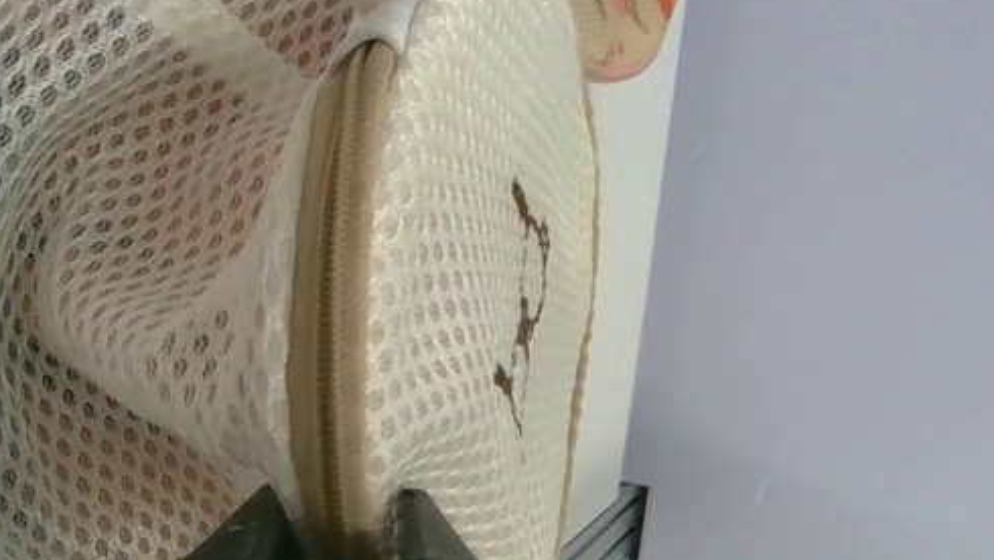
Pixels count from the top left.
left or right the laundry bag @ (169,220): left
fingertip plane to the laundry bag @ (169,220) (millimetres): 36
